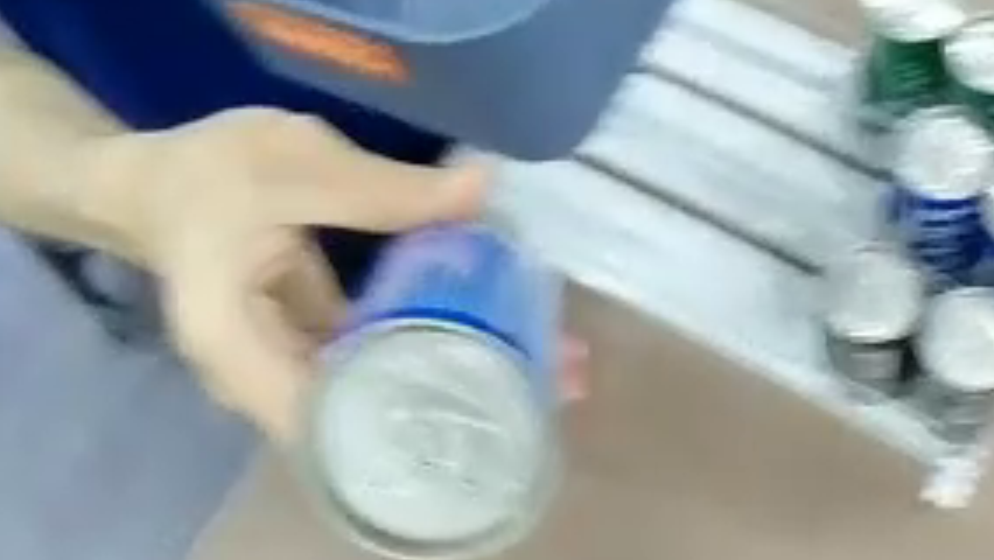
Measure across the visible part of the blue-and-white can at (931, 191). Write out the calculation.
Real size ≈ 4.3 cm
Endpoints: (894, 181), (979, 204)
Apparent size = sqrt((979 - 894)^2 + (204 - 181)^2) = 88 px
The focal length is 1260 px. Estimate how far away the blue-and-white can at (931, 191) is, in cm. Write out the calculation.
Distance from the camera = focal length * real size / apparent size = 1260 * 4.3 / 88 = 61.6 cm
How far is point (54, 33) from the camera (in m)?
0.648
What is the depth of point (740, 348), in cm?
72.4
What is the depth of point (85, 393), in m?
1.811
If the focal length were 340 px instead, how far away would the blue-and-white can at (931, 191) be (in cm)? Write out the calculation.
Distance from the camera = focal length * real size / apparent size = 340 * 4.3 / 88 = 16.6 cm
